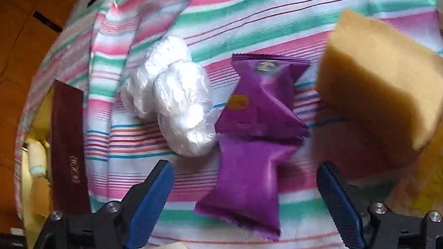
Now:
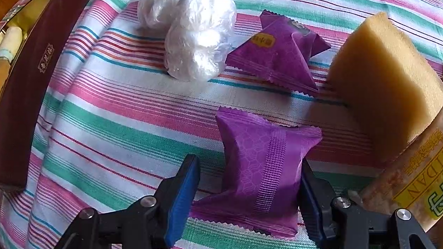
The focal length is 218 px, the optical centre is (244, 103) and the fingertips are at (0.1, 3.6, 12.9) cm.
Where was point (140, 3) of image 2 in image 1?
[123, 101]
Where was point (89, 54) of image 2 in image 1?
[108, 157]
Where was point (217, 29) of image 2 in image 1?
[197, 101]
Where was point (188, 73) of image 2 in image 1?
[192, 152]
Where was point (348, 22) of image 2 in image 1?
[321, 18]
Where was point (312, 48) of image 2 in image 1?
[291, 77]
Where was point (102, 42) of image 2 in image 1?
[113, 143]
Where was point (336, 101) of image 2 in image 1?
[336, 118]
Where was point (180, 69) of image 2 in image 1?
[184, 151]
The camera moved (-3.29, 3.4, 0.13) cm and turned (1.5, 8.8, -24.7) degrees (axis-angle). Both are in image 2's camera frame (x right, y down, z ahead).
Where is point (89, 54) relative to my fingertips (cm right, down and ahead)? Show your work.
In image 1: (108, 157)
Lens distortion: significant, but it mostly cancels in the depth
Without the rotation = (108, 157) rotated by (-1.5, -8.8, 24.7) degrees = (43, 92)
Shift in x = 43 - 89 = -46 px
Pixels from centre = 43 - 244 = -201 px
Depth = (focal length * move right - pixels from centre * move ahead) / shift = (218 * (-3.29) - (-201) * 0.13) / (-46) = (-717.22 - (-26.13)) / (-46) = -691.09 / (-46) = 15.0 cm
Right of the camera ≈ -13.3 cm
Down from the camera ≈ -4.2 cm
Offset = (right, down, depth) - fingertips = (-13.3, -4.2, 15.0) - (0.1, 3.6, 12.9) = (-13.4, -7.8, 2.1) cm
Is that point where the fingertips would close? no
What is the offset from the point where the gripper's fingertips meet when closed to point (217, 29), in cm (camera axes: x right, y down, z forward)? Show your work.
In image 1: (197, 101)
Lens distortion: small
Without the rotation = (197, 101) rotated by (-1.5, -8.8, 24.7) degrees = (166, 79)
Shift in x = 166 - 217 = -51 px
Pixels from centre = 166 - 244 = -78 px
Depth = (focal length * move right - pixels from centre * move ahead) / shift = (218 * (-3.29) - (-78) * 0.13) / (-51) = (-717.22 - (-10.14)) / (-51) = -707.08 / (-51) = 13.9 cm
Right of the camera ≈ -1.8 cm
Down from the camera ≈ -5.0 cm
Offset = (right, down, depth) - fingertips = (-1.8, -5.0, 13.9) - (0.1, 3.6, 12.9) = (-1.9, -8.6, 1.0) cm
Is that point where the fingertips would close? no
